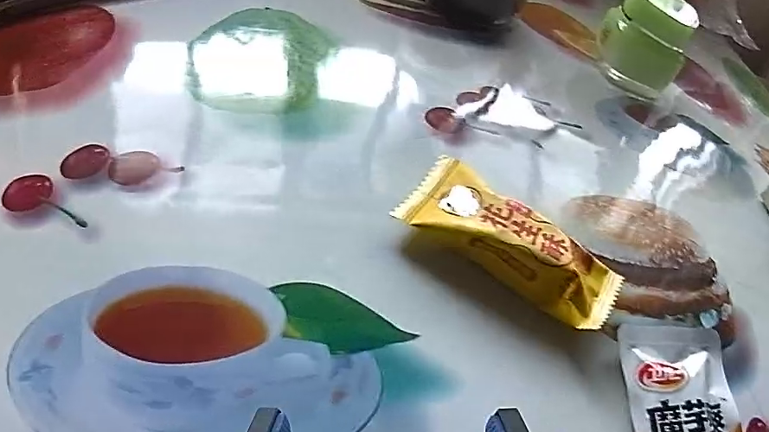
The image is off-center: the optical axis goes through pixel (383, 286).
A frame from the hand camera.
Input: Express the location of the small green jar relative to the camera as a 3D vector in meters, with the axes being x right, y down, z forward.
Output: 0.156, -0.151, 0.266
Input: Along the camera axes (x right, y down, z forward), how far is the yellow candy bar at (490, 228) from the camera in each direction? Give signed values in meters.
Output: 0.036, -0.020, 0.174
